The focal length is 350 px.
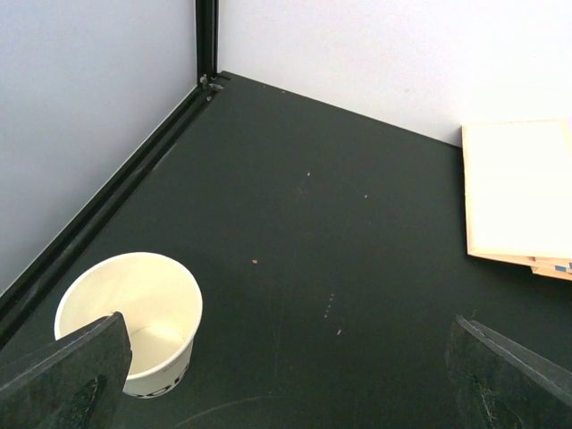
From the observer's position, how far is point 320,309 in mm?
368

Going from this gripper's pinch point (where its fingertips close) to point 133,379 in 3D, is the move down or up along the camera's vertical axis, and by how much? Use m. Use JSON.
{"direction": "down", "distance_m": 0.064}

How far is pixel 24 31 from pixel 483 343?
0.398 metres

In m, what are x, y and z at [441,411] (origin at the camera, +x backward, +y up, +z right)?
(-0.323, -0.181, 0.144)

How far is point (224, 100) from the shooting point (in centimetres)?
57.6

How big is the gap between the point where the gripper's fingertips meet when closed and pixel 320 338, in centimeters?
26.9

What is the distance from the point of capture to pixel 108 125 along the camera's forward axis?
444mm

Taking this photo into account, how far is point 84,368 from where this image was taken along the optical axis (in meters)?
0.075

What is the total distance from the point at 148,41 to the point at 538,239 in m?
0.567

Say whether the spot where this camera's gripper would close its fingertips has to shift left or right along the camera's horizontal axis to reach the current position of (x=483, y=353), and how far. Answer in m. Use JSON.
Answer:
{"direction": "right", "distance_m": 0.044}

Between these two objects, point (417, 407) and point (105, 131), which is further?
point (105, 131)

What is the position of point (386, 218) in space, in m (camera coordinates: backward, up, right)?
(-0.467, -0.002, 0.133)

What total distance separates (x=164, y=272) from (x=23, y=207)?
20.9 centimetres

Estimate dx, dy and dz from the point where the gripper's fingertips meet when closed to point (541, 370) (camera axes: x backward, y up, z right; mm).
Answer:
(32, 5, 46)

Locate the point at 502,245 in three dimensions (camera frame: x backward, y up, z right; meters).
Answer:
(-0.436, -0.035, 0.271)

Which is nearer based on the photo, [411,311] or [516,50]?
[411,311]

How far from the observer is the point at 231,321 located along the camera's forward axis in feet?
1.128

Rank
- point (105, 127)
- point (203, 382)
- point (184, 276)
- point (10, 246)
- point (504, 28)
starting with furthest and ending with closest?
point (504, 28), point (105, 127), point (10, 246), point (203, 382), point (184, 276)

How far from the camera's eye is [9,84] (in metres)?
0.300

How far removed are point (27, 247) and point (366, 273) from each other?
374 mm

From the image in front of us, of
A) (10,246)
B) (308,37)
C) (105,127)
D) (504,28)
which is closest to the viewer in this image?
(10,246)

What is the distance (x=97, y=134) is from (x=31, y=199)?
11.3 cm

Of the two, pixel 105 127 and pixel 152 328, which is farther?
pixel 105 127

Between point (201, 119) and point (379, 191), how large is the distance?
11.31 inches

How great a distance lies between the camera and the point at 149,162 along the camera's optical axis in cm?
46.8

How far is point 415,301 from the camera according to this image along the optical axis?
0.394 m

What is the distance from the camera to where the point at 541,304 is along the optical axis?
421 millimetres
